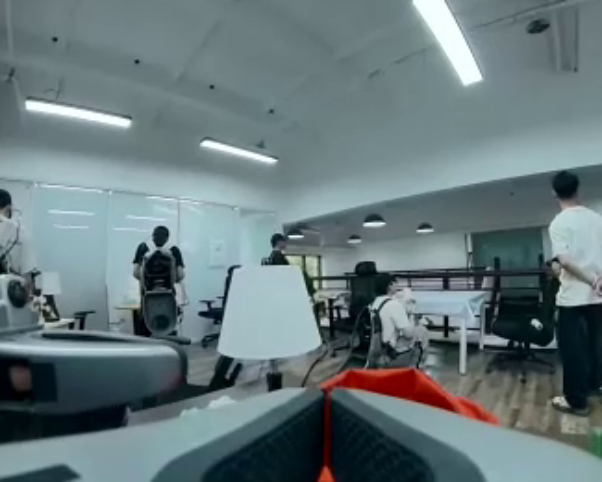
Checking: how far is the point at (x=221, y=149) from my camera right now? As far as I can tell, the point at (x=221, y=149) is 3.90 metres from the camera.
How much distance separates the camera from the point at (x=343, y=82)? In this image, the depth of the point at (x=343, y=82) is roughly 3.61 metres.
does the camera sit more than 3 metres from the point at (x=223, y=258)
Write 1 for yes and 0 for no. 1
